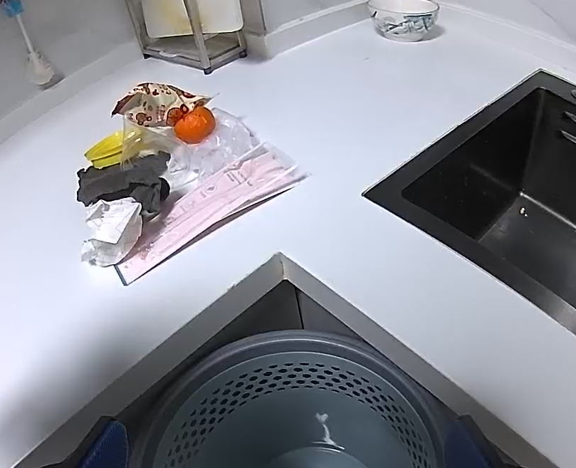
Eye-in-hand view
The spot at pixel [228, 122] appears at a camera distance of 45.6 cm.
The direct distance between the spot at pixel [221, 35] and the spot at pixel [373, 16] works out to 24.7 cm.
Of the spot at pixel [201, 215] and the spot at pixel [221, 35], nearest the camera position is the spot at pixel [201, 215].
From where the picture was taken, the spot at pixel [435, 377] is about 27.5 cm away.
distance from the spot at pixel [435, 377] to the spot at pixel [201, 215] is roughly 23.9 cm
